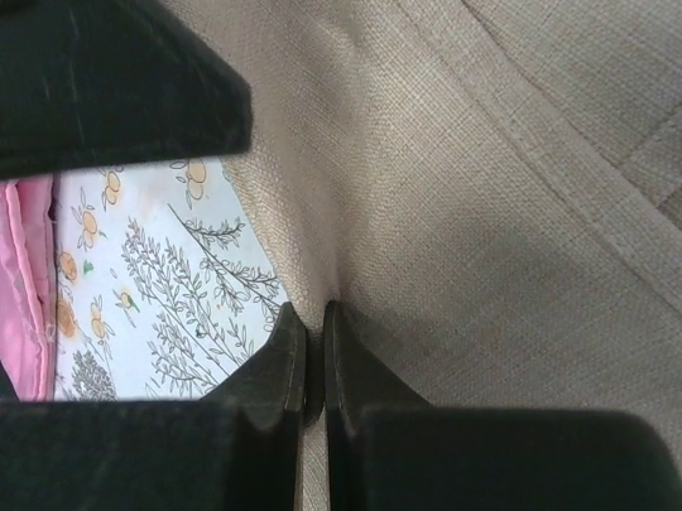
- depth at point (x=86, y=245): 24.9 centimeters
- camera range to point (x=70, y=312): 28.2 centimeters
- less depth (point (x=547, y=404) vs point (x=87, y=332)): point (x=547, y=404)
- far object point (x=469, y=62) vs point (x=77, y=1): point (x=469, y=62)
- point (x=87, y=332) ↔ point (x=70, y=312) distance: 1.9 centimeters
- point (x=625, y=184) depth estimate: 9.7 centimeters
